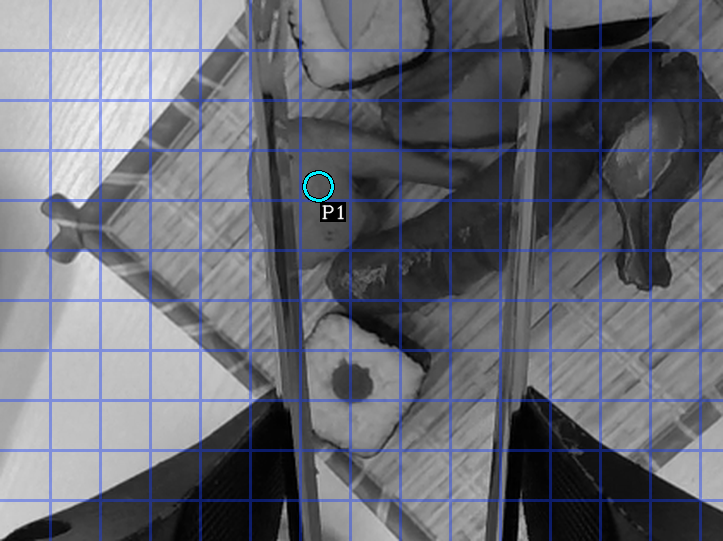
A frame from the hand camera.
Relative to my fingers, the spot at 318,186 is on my left.
